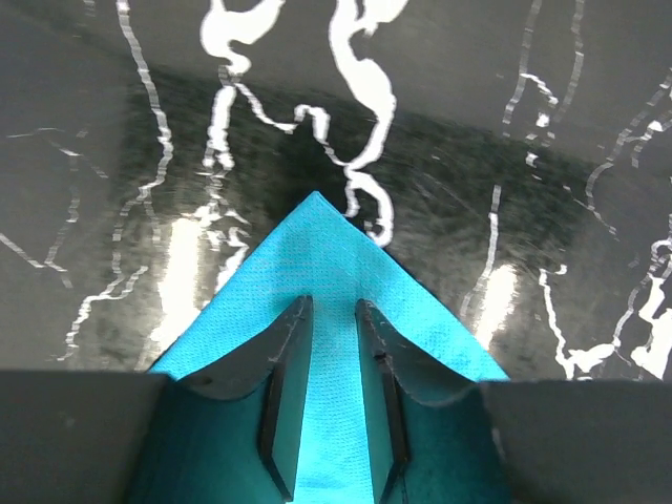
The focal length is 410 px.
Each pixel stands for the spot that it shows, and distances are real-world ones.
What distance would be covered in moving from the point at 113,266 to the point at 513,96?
0.151m

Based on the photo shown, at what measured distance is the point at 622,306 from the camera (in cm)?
16.7

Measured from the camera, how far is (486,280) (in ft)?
0.517

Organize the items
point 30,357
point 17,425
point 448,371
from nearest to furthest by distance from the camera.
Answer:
point 17,425 → point 448,371 → point 30,357

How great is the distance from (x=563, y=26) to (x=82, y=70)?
0.515 ft

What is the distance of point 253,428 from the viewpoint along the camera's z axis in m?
0.061

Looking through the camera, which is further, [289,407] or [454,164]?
[454,164]

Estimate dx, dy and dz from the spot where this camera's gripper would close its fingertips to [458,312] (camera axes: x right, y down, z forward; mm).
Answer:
(49, 3, 10)

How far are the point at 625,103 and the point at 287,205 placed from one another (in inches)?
4.98

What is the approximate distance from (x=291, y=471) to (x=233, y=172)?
0.093 meters

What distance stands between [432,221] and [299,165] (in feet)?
0.169

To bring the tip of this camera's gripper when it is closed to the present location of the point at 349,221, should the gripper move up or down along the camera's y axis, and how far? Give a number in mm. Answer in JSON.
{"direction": "up", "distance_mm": 32}

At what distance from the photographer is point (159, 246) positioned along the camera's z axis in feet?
0.464

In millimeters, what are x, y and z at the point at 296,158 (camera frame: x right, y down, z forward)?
(-14, -33, 139)

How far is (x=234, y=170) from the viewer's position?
0.138m

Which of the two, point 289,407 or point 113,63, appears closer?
point 289,407

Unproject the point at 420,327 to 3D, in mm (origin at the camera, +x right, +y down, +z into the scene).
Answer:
(32, 27, 156)

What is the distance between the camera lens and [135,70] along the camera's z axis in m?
0.127

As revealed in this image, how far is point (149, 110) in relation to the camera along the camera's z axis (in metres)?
0.130

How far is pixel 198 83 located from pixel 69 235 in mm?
68

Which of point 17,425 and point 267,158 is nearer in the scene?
point 17,425

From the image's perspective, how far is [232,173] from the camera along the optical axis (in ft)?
0.452

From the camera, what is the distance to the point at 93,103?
0.128 metres

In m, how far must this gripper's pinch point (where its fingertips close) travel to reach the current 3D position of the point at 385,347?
0.055

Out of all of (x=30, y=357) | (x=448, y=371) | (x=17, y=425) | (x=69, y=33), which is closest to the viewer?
(x=17, y=425)

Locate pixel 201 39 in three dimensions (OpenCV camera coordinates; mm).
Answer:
(-43, -68, 127)

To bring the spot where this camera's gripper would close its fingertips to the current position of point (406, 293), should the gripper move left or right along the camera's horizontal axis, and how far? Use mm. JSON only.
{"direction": "right", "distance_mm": 28}
